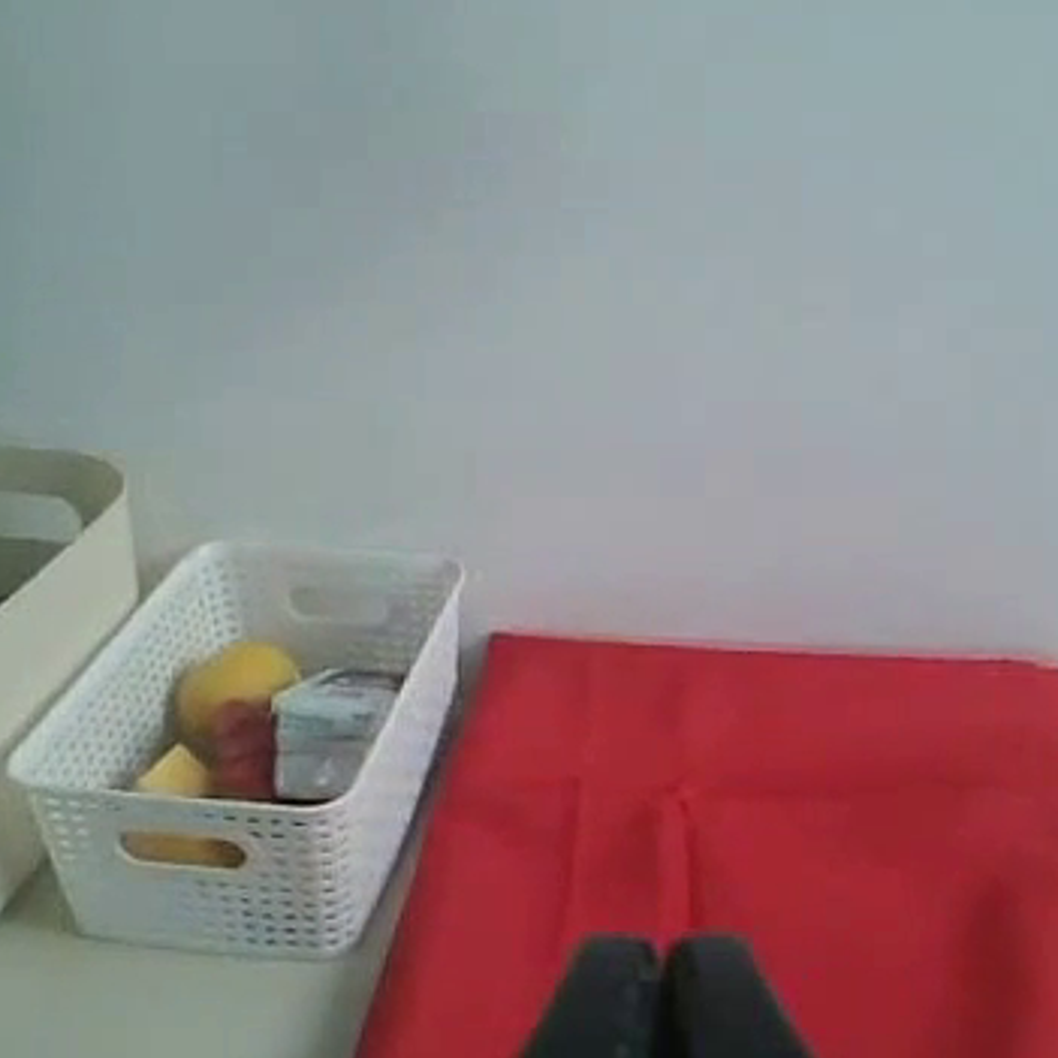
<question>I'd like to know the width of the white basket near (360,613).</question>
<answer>My estimate is 0.175 m.</answer>
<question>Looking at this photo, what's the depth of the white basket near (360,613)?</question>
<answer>Depth: 0.791 m.</answer>
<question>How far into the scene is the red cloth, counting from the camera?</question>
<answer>0.692 m, roughly.</answer>
